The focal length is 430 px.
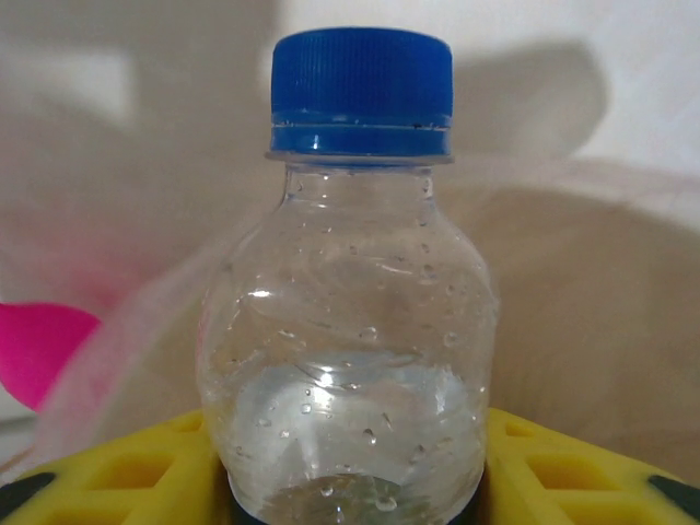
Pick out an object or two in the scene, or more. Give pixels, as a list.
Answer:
- clear blue-capped bottle (350, 305)

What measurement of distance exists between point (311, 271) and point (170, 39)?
8.58 inches

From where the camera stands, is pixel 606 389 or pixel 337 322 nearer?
pixel 337 322

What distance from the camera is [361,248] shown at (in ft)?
0.215

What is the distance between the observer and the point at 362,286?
0.208ft

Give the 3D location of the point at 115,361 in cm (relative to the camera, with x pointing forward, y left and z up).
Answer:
(17.0, 9.3, -3.8)

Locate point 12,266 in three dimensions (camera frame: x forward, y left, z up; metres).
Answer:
(0.338, 0.268, 0.000)

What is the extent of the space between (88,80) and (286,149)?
0.236 m

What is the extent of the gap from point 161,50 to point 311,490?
0.244m

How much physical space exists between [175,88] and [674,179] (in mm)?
250

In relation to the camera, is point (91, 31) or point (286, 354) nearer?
point (286, 354)

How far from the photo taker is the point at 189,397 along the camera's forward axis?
0.193 meters

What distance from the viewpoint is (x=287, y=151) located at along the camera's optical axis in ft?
0.211

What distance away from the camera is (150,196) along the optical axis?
0.297 m

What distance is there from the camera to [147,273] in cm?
35.6

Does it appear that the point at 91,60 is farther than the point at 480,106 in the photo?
No

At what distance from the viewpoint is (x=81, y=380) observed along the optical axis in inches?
6.51

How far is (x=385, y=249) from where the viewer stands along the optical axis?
6.6 cm
